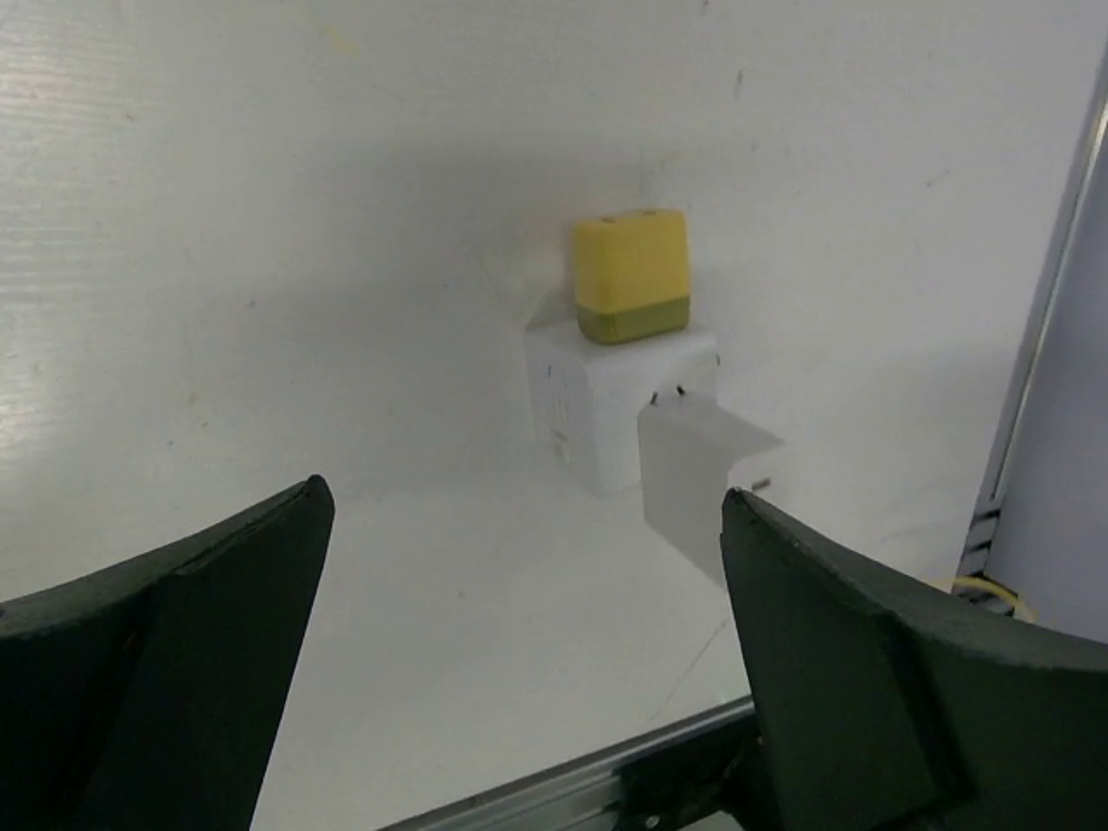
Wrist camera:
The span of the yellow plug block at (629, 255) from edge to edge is 43mm.
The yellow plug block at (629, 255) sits 250mm from the camera.
